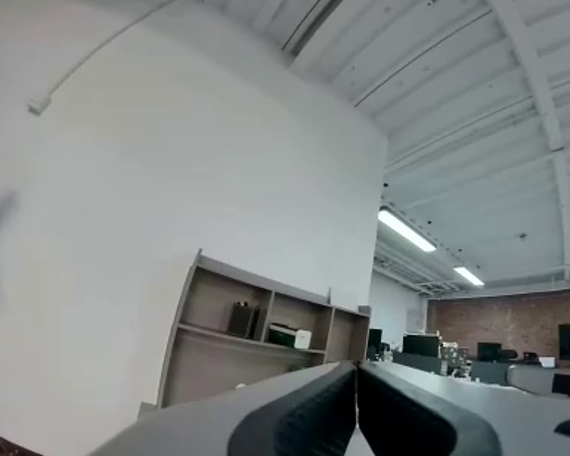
<question>Estimate how far from the lens the spot at <437, 111> is.</question>
<answer>I'd say 1.47 m.</answer>
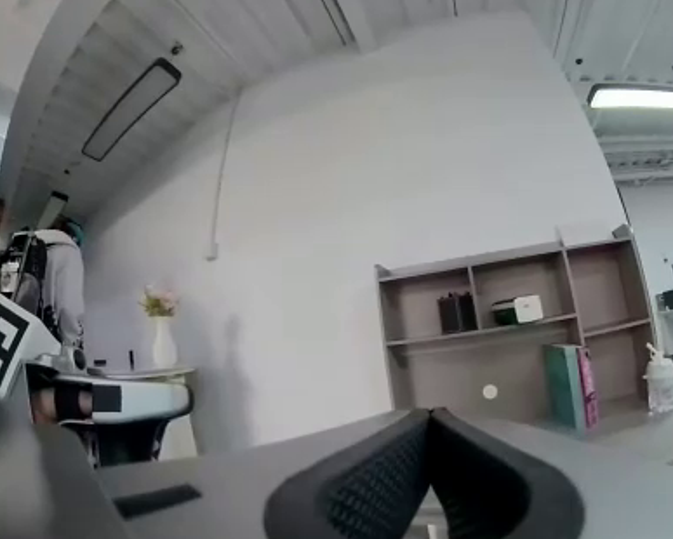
<question>Estimate how far from the lens the spot at <411, 251> is.</question>
<answer>I'd say 0.98 m.</answer>
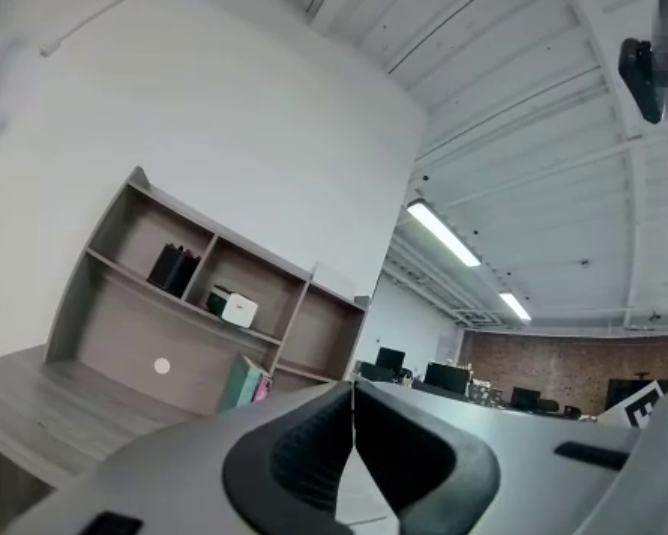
<question>Estimate how far from the lens the spot at <451, 368> is.</question>
<answer>I'd say 2.37 m.</answer>
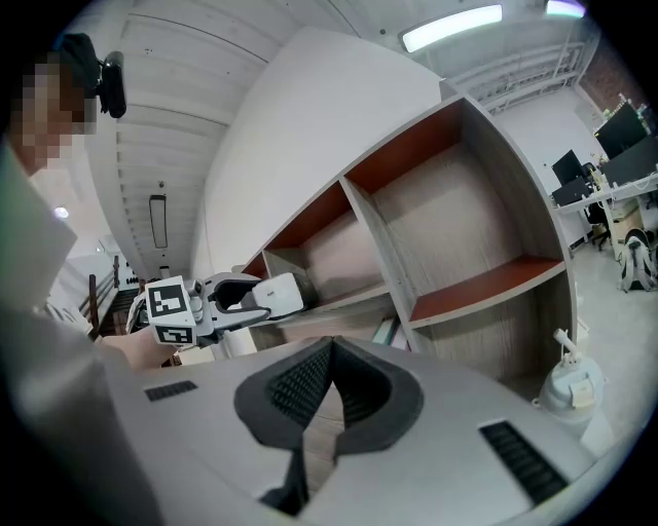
<question>Estimate how far from the lens the spot at <457, 274> is.</question>
<answer>I'd say 0.27 m.</answer>
